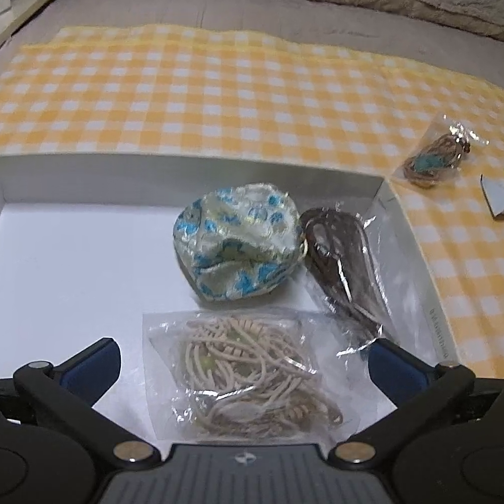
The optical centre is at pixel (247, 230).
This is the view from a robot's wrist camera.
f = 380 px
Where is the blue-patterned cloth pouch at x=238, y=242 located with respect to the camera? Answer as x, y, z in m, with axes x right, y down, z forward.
-0.005, -0.007, 0.217

